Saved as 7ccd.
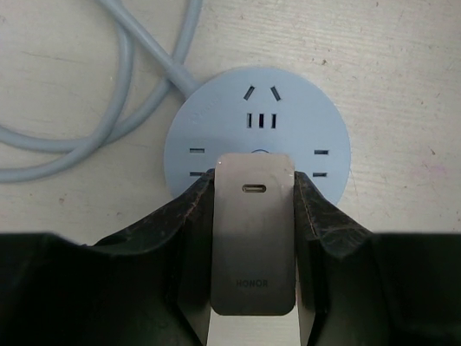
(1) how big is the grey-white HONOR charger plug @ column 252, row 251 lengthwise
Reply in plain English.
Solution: Lengthwise, the grey-white HONOR charger plug @ column 252, row 251 comes in at around 5.4 cm.
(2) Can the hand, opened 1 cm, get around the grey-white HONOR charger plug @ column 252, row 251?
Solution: No.
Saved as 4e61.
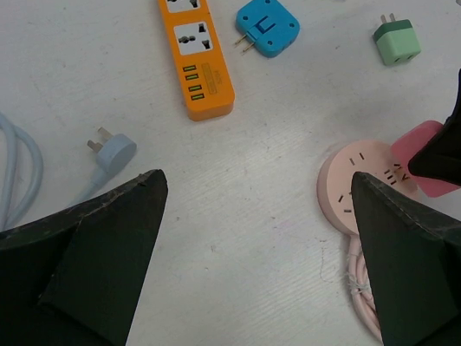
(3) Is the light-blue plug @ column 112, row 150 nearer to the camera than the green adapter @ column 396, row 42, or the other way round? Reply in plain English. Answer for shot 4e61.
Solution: Looking at the green adapter @ column 396, row 42 and the light-blue plug @ column 112, row 150, the camera sits closer to the light-blue plug.
